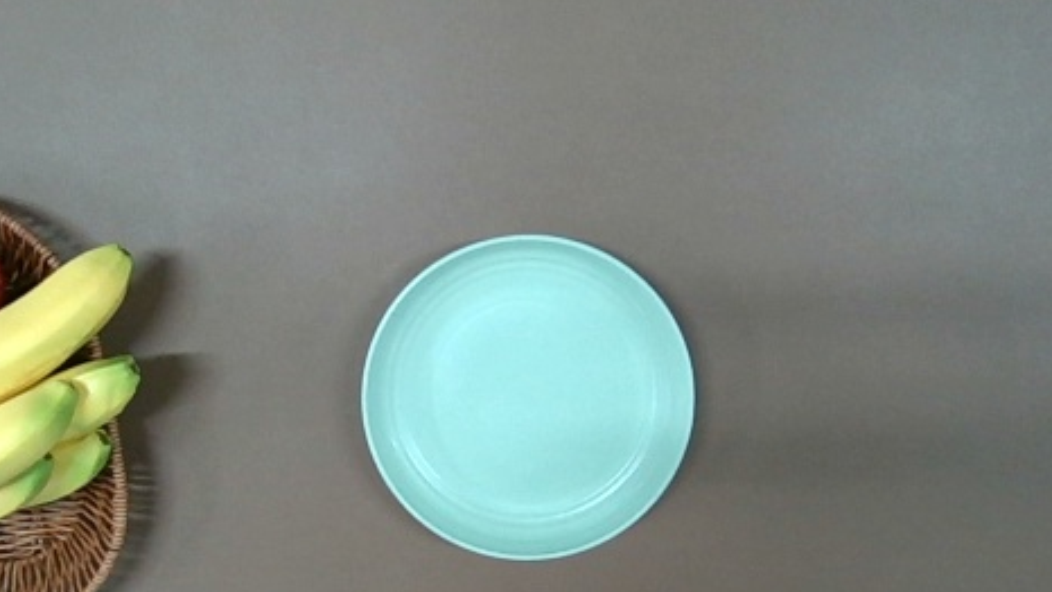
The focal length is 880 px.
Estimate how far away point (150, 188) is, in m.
0.526
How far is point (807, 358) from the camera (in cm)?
54.1
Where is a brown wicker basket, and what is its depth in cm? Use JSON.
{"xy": [5, 577], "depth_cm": 56.9}
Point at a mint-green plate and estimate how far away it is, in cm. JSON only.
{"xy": [527, 371], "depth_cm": 54.2}
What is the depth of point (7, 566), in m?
0.570
